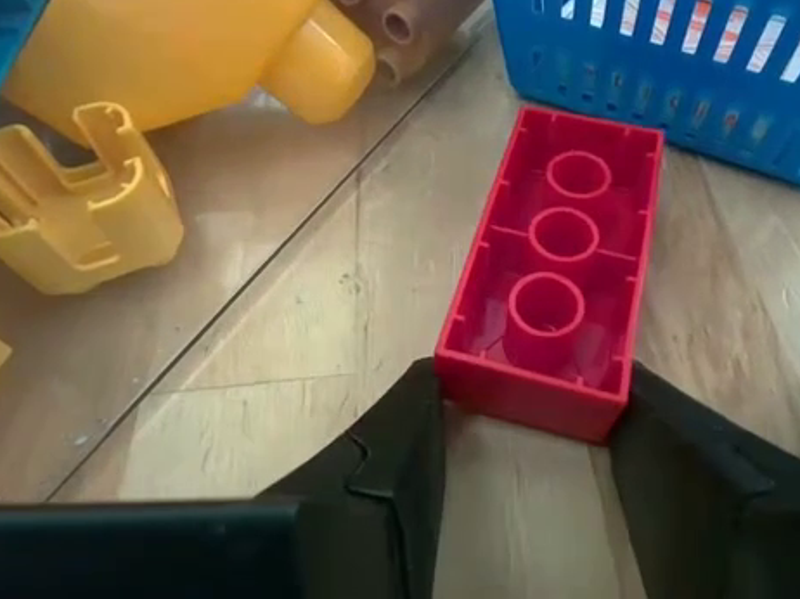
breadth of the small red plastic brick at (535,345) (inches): 1.2
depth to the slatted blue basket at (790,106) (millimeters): 121
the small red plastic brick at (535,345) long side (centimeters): 6.4
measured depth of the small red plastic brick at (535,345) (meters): 0.097
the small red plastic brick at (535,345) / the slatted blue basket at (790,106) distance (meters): 0.080
